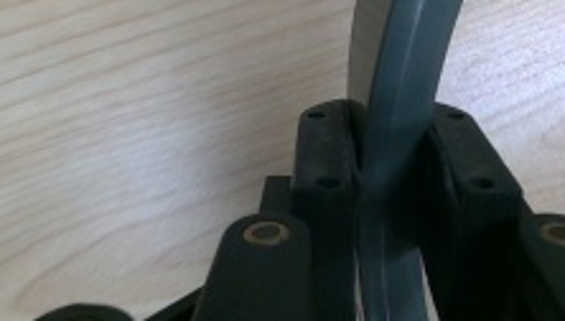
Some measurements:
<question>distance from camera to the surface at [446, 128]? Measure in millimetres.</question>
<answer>89 millimetres</answer>
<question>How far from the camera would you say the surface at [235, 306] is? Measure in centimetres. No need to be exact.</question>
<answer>6 centimetres</answer>
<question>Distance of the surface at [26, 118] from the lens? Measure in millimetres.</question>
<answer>137 millimetres</answer>
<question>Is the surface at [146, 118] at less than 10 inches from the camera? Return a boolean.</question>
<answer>True</answer>
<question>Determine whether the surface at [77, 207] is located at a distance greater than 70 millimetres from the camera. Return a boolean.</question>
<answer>True</answer>
